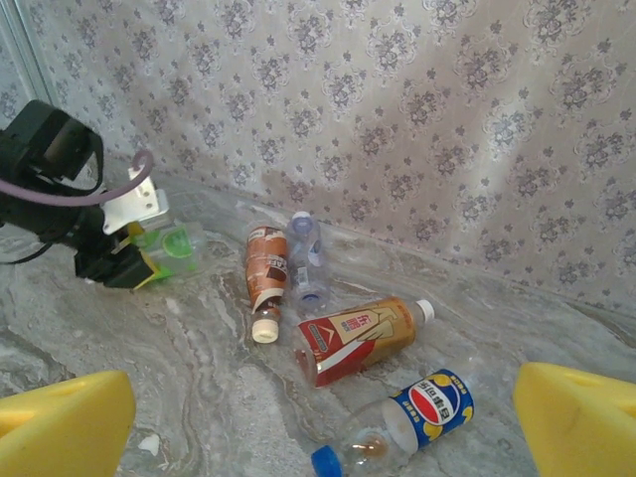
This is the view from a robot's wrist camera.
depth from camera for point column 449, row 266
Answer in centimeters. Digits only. 63.1
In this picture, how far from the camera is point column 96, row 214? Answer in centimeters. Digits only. 43.2
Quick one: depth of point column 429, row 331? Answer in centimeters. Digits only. 52.9
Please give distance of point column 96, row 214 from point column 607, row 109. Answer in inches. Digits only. 23.9
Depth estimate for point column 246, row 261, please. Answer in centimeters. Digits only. 53.6
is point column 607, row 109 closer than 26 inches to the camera yes
